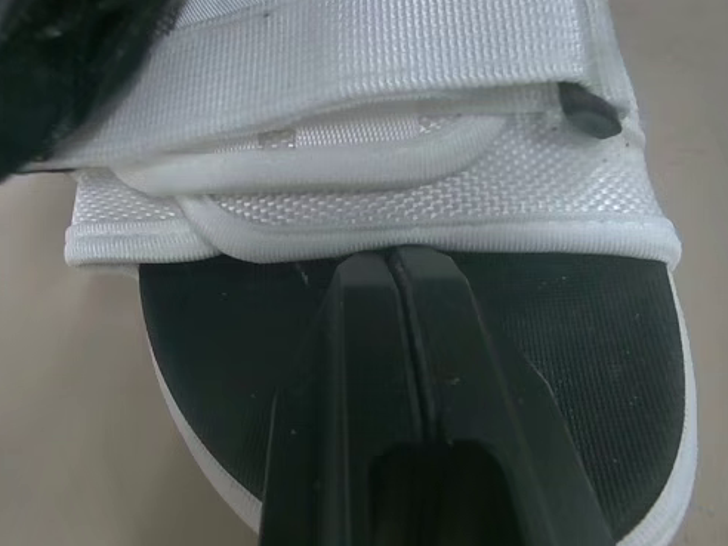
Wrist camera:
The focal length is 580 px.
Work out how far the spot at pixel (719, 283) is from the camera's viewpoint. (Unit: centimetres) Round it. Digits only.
11
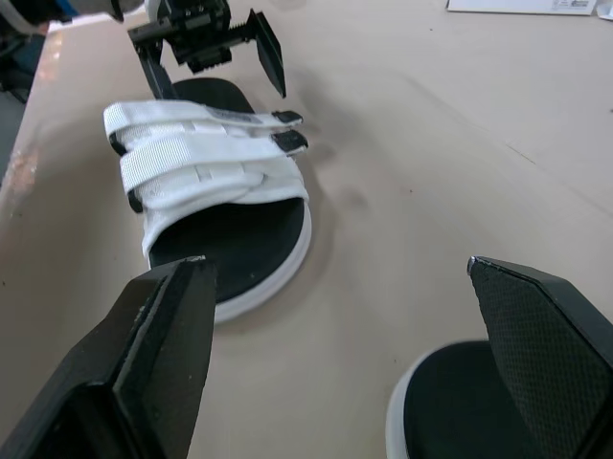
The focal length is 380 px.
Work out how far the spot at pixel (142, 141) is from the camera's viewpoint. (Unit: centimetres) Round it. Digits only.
22
